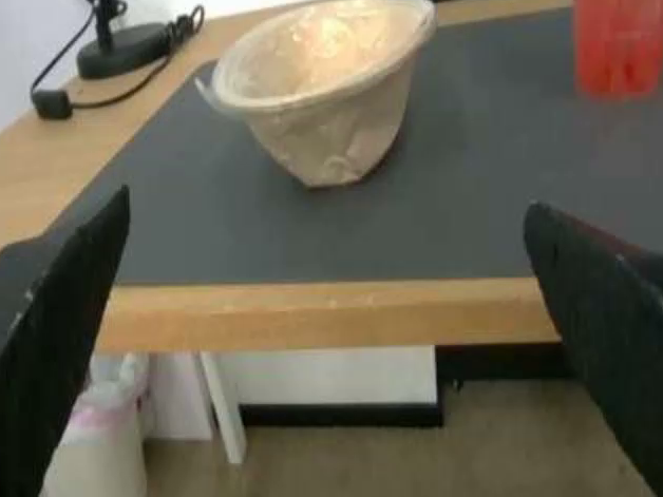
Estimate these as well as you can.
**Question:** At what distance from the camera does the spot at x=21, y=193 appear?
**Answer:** approx. 447 mm

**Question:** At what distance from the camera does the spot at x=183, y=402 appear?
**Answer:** approx. 1255 mm

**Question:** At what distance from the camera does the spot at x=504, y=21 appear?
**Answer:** approx. 570 mm

